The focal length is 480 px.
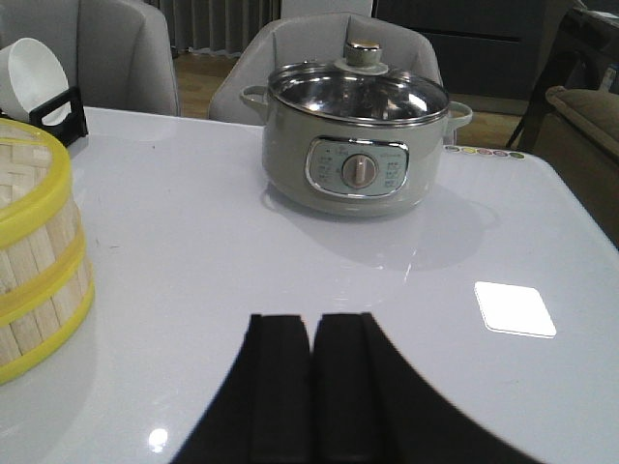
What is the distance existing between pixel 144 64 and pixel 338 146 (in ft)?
1.76

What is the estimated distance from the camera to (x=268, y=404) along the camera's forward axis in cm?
8.3

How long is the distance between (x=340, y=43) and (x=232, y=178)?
17.22 inches

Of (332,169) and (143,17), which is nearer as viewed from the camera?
(332,169)

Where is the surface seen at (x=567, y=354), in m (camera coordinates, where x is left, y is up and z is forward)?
(-0.248, -0.127, 0.457)

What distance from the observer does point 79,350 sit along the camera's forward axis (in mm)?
412

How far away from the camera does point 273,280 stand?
1.665ft

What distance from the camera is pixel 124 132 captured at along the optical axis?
2.568ft

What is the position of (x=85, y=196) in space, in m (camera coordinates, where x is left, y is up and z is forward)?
(0.283, 0.031, 0.615)

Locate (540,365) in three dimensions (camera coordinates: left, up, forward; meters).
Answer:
(-0.215, -0.133, 0.441)

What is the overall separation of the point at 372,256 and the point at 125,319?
0.28 metres

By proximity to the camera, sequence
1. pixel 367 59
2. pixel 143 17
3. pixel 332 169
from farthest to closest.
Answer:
pixel 143 17, pixel 367 59, pixel 332 169

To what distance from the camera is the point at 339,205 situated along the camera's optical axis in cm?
58.7

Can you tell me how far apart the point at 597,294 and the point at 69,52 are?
1.01 metres

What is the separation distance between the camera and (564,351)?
46.1 centimetres

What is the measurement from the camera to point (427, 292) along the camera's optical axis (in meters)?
0.51

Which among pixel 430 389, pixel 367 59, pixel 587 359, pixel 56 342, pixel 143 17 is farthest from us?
pixel 143 17

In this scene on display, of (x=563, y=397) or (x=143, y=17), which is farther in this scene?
(x=143, y=17)

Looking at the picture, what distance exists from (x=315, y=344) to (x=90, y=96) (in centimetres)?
101.6

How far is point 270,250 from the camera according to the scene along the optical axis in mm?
552

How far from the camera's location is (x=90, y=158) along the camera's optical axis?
70.3cm

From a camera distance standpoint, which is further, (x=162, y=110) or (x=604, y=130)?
(x=604, y=130)

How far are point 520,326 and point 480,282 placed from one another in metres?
0.07
